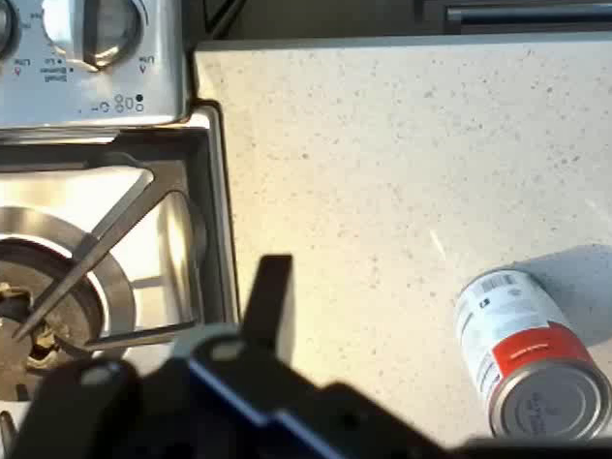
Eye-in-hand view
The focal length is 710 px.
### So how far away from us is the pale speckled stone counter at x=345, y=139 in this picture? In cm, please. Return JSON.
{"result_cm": 45.1}

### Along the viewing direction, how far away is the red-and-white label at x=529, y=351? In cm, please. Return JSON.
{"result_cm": 40.3}

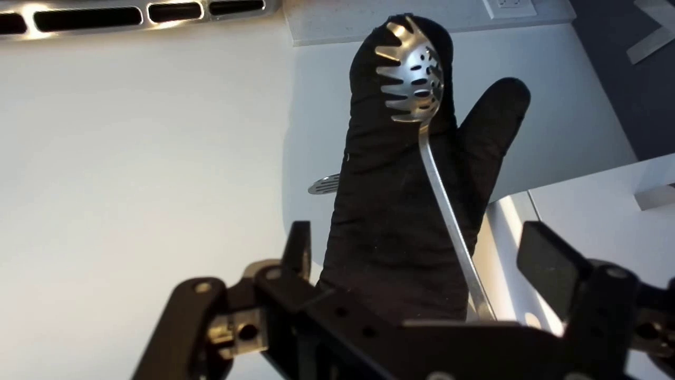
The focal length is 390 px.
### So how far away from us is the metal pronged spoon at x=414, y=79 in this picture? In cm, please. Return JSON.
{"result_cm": 31.5}

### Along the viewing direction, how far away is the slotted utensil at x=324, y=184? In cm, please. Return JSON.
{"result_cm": 50.9}

